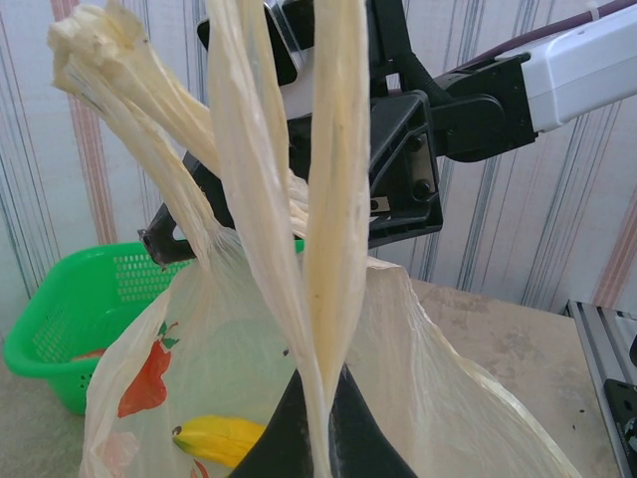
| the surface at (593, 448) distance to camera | 408 millimetres. |
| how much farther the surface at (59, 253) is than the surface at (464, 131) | 329 millimetres. |
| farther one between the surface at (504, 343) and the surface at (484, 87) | The surface at (504, 343). |
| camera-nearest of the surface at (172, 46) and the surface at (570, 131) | The surface at (570, 131). |
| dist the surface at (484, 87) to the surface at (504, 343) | 430 millimetres. |
